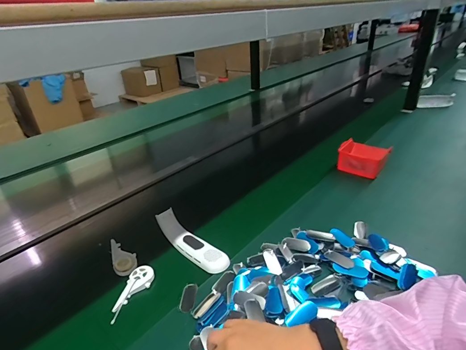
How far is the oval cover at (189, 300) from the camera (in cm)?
50.8
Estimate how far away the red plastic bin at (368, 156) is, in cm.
86.0
